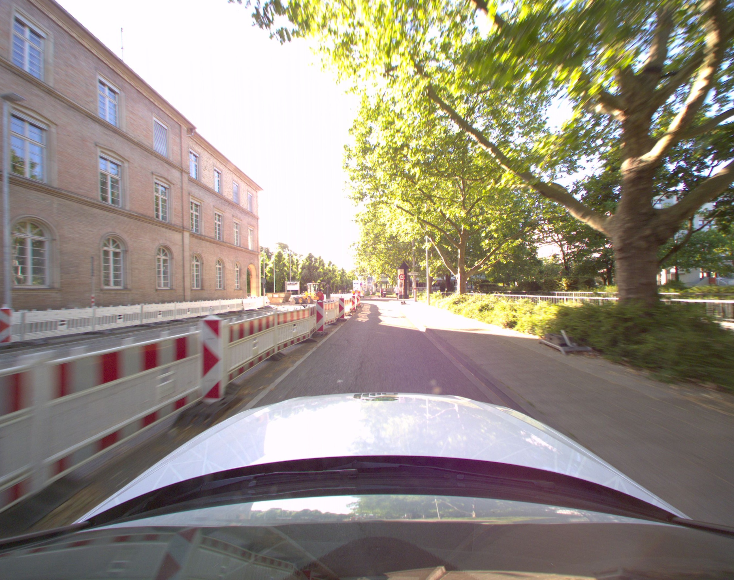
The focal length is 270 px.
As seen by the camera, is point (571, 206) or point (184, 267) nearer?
point (571, 206)

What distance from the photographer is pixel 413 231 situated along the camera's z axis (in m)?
19.4

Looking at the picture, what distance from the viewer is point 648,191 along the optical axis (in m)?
5.42

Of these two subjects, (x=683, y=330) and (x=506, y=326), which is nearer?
(x=683, y=330)

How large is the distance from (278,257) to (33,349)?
165 feet

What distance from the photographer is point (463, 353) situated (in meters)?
6.07

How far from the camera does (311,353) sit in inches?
267

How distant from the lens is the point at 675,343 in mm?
4194

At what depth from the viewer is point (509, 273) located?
2728 centimetres

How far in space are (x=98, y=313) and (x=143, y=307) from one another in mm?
2191

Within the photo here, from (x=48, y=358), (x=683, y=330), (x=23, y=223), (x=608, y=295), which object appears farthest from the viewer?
(x=23, y=223)

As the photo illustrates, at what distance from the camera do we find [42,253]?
11607 mm

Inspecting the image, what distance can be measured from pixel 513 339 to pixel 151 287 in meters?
19.2

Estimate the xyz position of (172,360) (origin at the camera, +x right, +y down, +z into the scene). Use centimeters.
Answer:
(-229, 82, 316)

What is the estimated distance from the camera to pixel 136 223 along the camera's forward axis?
1551 centimetres

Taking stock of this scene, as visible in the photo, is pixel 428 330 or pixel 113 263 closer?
pixel 428 330

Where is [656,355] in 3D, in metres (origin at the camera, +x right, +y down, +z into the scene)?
(4.29, 1.00, 4.14)

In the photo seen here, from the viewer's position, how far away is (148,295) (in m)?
16.2

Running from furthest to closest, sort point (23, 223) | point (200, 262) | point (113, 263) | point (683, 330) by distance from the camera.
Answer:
point (200, 262) → point (113, 263) → point (23, 223) → point (683, 330)

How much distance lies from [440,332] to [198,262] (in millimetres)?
20472

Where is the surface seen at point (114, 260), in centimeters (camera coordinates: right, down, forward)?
(-1381, -145, 1472)

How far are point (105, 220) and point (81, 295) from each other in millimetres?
3868

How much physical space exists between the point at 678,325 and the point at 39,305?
19.4m
